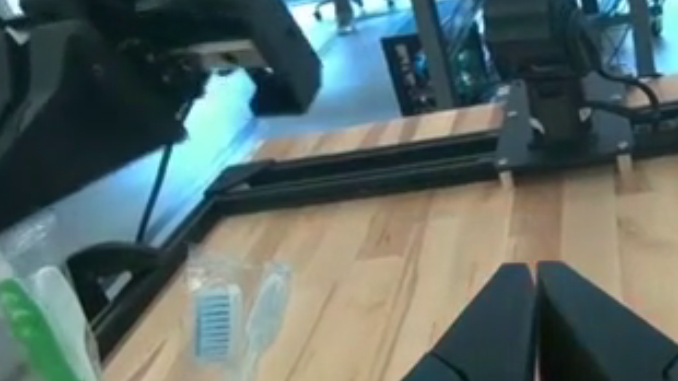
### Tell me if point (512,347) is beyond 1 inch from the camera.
Yes.

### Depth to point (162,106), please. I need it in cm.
27.8

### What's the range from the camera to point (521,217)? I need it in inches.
22.8

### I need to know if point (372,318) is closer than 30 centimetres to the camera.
No.

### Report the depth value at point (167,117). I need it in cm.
28.1

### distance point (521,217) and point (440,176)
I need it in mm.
115

